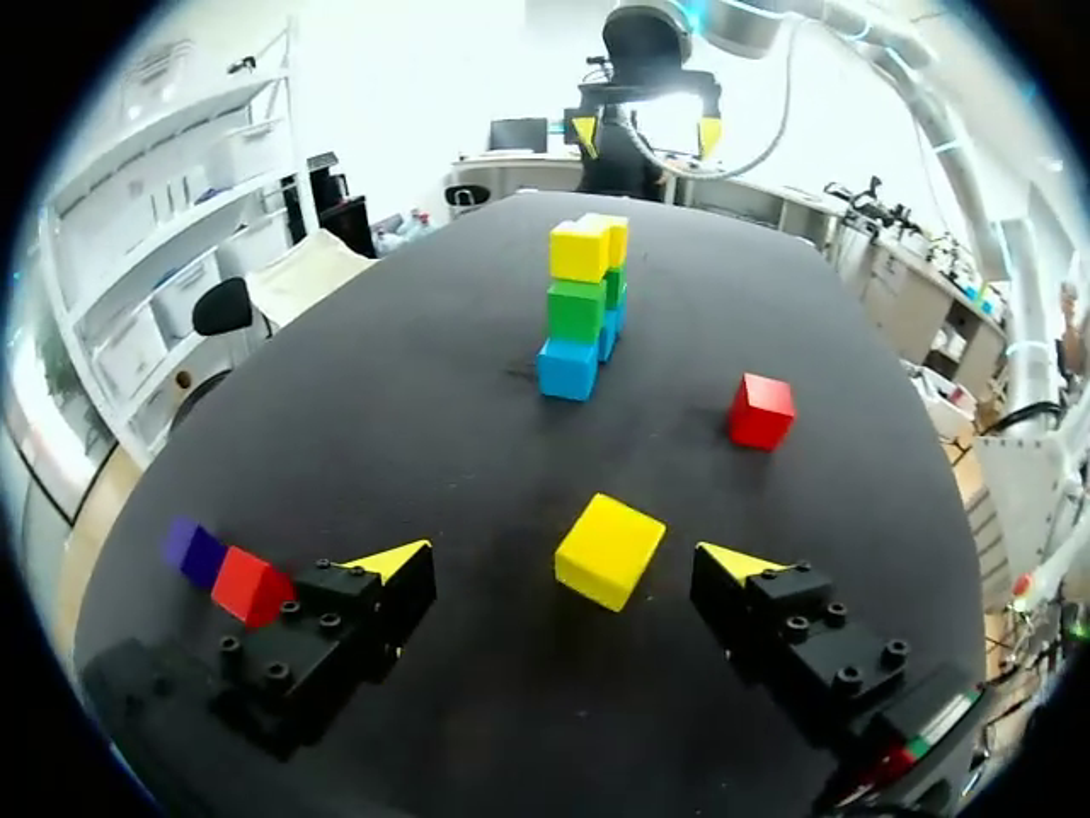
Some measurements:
Q1. Wider than 0.023 metres? I mean the blue cube at [566, 365]. Return a boolean.
A1. True

Q2. Planning a pinch grasp on the green cube at [576, 305]: how wide is it? [m] Answer in a sentence.
A2. From the image, the width of the green cube at [576, 305] is estimated at 0.031 metres.

Q3. When you look at this picture and think about how far things are from the camera, which would you say is nearer, the green cube at [576, 305] or the yellow cube at [607, 549]? Answer in a sentence.
A3. When the green cube at [576, 305] and the yellow cube at [607, 549] are compared by distance to the camera, the closer is the yellow cube.

